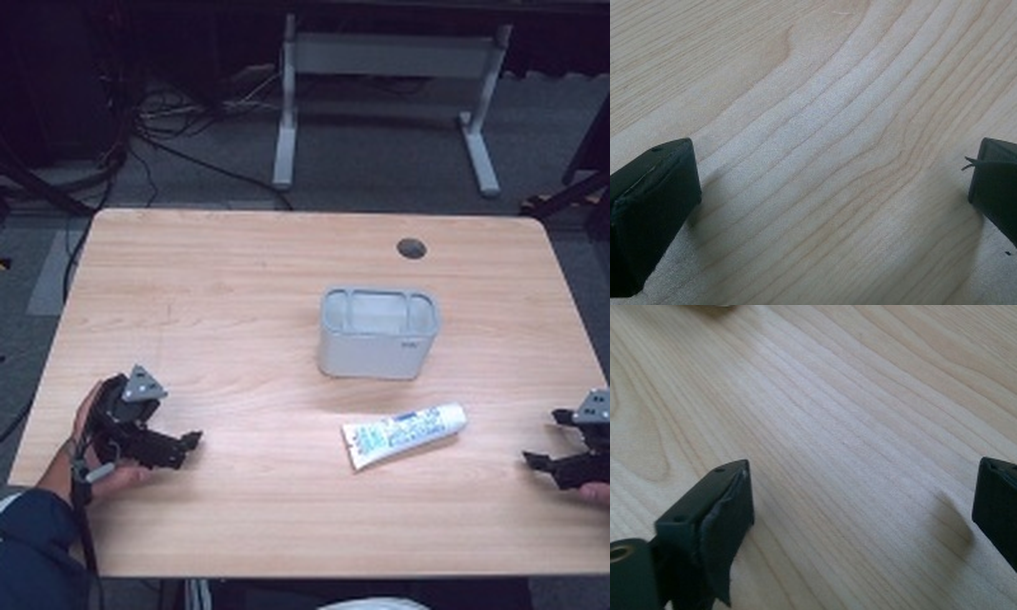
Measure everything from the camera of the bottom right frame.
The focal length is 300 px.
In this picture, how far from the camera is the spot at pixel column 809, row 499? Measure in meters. Maybe 0.110 m.
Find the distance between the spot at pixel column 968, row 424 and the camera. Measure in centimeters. It's about 12.0 cm away.
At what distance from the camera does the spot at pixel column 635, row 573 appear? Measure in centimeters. 5.4 cm.
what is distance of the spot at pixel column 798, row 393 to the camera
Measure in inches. Estimated at 5.0 in.
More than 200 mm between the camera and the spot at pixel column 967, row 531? No.
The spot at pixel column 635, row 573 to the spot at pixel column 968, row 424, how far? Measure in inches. 4.8 in
